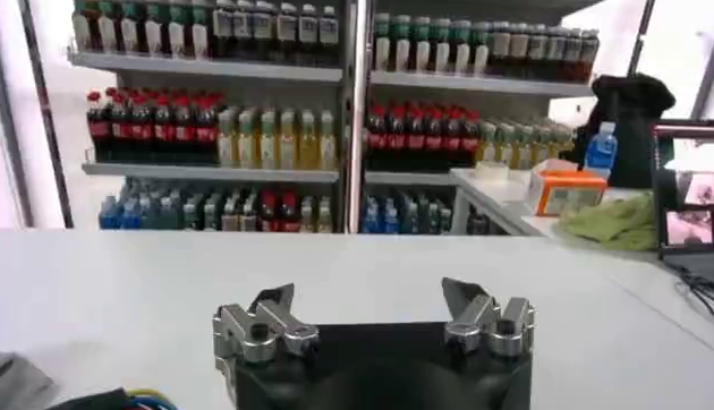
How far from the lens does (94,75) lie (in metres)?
1.777

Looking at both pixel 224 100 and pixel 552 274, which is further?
pixel 224 100

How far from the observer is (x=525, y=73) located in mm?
1416

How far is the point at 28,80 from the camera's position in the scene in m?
1.773

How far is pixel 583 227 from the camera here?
0.726m

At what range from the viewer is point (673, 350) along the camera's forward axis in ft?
1.348

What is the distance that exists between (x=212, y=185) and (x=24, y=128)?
1.075 metres

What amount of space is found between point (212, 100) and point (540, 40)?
1.218m

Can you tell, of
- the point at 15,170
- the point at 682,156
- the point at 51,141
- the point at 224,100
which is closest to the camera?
the point at 682,156

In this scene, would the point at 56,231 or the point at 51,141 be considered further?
the point at 51,141

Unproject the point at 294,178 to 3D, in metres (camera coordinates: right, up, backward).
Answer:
(-0.227, 0.095, -1.364)

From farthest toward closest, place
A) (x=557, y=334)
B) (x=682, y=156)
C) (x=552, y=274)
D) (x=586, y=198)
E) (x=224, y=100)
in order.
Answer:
(x=224, y=100), (x=586, y=198), (x=682, y=156), (x=552, y=274), (x=557, y=334)

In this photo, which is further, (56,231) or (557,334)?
(56,231)

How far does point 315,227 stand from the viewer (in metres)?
1.460

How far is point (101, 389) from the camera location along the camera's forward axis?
0.320m

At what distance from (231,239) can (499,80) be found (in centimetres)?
115.1

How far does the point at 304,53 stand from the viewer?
1336 mm

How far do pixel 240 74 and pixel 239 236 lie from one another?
0.830 metres

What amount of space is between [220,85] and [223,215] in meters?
0.574

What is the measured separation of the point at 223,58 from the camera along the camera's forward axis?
1304 millimetres

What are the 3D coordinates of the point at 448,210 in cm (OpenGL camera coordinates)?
(36.4, -2.1, -149.4)

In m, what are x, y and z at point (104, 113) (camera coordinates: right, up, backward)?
(-0.866, 0.312, -1.292)

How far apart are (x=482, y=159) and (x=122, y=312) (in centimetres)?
130.6
